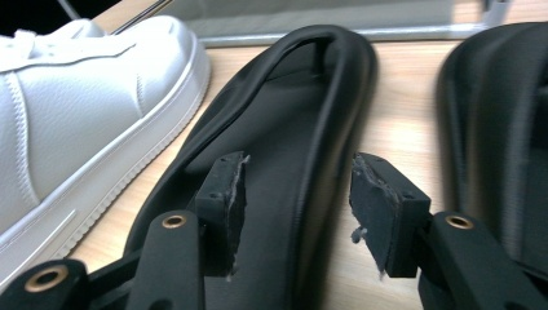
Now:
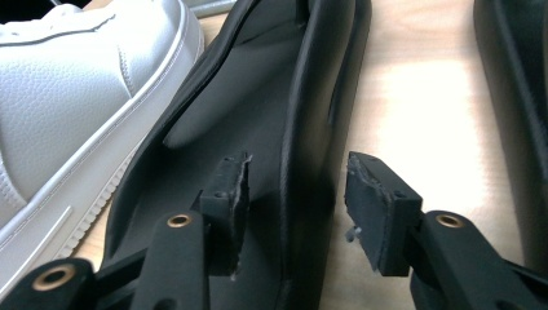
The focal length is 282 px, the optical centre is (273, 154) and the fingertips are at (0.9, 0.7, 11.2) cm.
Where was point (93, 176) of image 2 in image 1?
[99, 184]
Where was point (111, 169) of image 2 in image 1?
[114, 180]
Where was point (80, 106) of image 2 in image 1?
[98, 122]
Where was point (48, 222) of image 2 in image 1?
[54, 223]
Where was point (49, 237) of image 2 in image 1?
[52, 236]
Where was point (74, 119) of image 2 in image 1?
[91, 133]
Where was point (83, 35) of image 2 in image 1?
[108, 60]
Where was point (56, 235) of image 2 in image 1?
[58, 236]
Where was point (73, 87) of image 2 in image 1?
[94, 105]
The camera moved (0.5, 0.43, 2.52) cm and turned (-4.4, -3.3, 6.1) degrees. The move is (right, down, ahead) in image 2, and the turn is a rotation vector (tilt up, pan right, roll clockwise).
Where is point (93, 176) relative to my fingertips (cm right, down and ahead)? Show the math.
Same point in image 1: (99, 184)
Lens distortion: small
Corrected for the turn = (99, 184) rotated by (4.4, 3.3, -6.1) degrees = (125, 178)
Parallax in x = 125 − 93 = 32 px
Pixels from centre = 125 − 273 = -148 px
Depth = (focal length × move right − pixels from centre × move ahead) / parallax = (282 × 0.5 − (-148) × 2.52) / 32 = (141 − (-372.96)) / 32 = 513.96 / 32 = 16.1 cm
Right of the camera = (x − centre x) × depth / focal length = (93 − 273) × 16.1 / 282 = -10.3 cm
Down from the camera = (y − centre y) × depth / focal length = (176 − 154) × 16.1 / 282 = 1.3 cm
From the fingertips = (right, down, depth) − fingertips = (-10.3, 1.3, 16.1) − (0.9, 0.7, 11.2) = (-11.2, 0.6, 4.9) cm
Would closing now pinch that exact spot? no
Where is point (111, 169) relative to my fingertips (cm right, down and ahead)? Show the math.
Same point in image 1: (114, 180)
Lens distortion: small
Corrected for the turn = (114, 180) rotated by (4.4, 3.3, -6.1) degrees = (138, 173)
Parallax in x = 138 − 111 = 27 px
Pixels from centre = 138 − 273 = -135 px
Depth = (focal length × move right − pixels from centre × move ahead) / parallax = (282 × 0.5 − (-135) × 2.52) / 27 = (141 − (-340.2)) / 27 = 481.2 / 27 = 17.8 cm
Right of the camera = (x − centre x) × depth / focal length = (111 − 273) × 17.8 / 282 = -10.2 cm
Down from the camera = (y − centre y) × depth / focal length = (169 − 154) × 17.8 / 282 = 0.9 cm
From the fingertips = (right, down, depth) − fingertips = (-10.2, 0.9, 17.8) − (0.9, 0.7, 11.2) = (-11.1, 0.2, 6.6) cm
Would closing now pinch that exact spot? no
